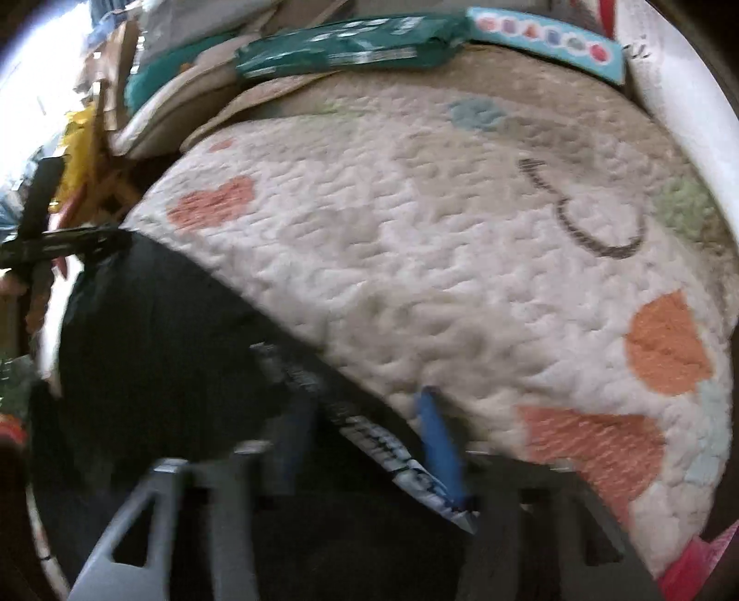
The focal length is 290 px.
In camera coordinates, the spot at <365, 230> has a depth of 6.3 inches.
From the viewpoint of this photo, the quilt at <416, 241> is 5.9 inches away.
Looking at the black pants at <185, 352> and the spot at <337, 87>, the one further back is the spot at <337, 87>.
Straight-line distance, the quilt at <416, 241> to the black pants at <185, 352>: 5.7 inches.
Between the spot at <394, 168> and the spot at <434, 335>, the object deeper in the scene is the spot at <394, 168>.
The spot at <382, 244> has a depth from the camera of 5.9 inches.
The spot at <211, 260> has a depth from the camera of 6.6 inches.
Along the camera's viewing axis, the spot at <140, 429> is 4.6 inches out.
